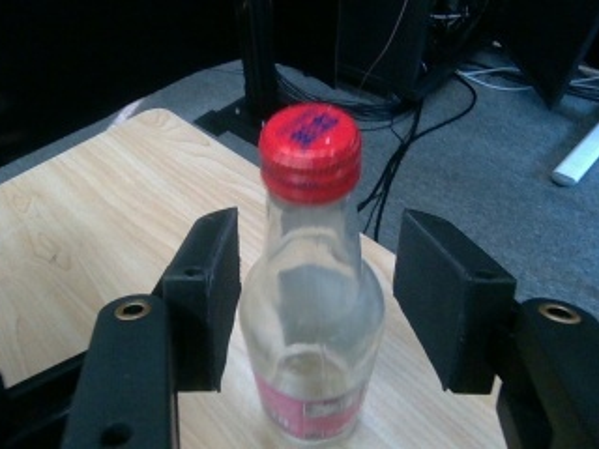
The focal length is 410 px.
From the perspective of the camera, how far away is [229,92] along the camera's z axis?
1.67 m

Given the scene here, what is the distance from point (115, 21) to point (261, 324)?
124.5 cm

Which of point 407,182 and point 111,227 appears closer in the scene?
point 111,227

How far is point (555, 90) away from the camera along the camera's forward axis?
1316 millimetres

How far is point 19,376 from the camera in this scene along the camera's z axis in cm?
27.7

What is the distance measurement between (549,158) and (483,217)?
1.226ft

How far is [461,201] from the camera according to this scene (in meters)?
1.24

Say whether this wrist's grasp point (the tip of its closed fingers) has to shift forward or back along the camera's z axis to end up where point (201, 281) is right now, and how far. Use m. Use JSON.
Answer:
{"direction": "back", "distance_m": 0.041}

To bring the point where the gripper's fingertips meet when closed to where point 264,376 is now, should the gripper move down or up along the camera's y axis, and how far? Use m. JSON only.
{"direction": "down", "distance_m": 0.060}

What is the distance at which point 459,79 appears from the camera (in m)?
1.70

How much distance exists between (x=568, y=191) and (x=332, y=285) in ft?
4.45

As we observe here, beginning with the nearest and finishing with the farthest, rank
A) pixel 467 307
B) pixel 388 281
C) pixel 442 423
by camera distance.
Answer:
pixel 467 307, pixel 442 423, pixel 388 281

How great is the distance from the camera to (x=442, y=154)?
138.2 centimetres

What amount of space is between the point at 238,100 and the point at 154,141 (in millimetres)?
1239

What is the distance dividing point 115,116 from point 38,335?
116.8 centimetres

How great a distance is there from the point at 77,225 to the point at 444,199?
108.5 cm

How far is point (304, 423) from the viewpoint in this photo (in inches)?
7.74

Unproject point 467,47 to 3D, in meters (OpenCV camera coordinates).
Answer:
(0.653, -0.692, 1.617)

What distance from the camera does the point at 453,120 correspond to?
1.50 metres

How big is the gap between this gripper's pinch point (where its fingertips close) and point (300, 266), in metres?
0.02

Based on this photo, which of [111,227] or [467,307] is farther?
[111,227]

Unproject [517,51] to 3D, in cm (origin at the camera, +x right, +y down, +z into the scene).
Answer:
(80.2, -63.9, 153.2)

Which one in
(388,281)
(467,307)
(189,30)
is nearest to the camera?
(467,307)

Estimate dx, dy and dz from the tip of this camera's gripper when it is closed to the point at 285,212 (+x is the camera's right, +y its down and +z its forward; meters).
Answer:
(-0.007, -0.010, 0.009)

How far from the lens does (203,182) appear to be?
1.351 ft

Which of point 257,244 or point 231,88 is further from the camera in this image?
point 231,88

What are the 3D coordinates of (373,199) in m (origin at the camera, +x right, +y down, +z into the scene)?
(0.223, -0.077, 1.254)
